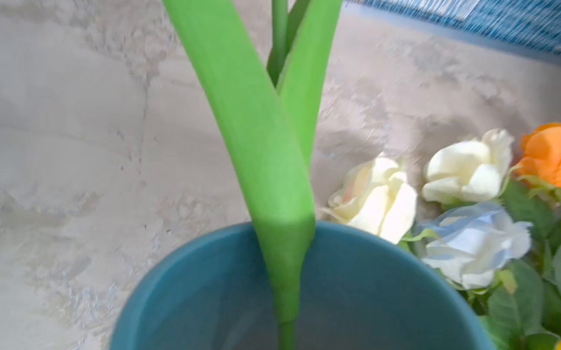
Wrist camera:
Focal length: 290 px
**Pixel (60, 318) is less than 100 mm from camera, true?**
nope

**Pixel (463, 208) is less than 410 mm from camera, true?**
yep

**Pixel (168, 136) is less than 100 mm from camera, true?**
nope

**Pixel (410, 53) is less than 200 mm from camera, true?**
nope

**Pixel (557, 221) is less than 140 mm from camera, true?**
nope

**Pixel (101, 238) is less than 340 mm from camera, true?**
yep

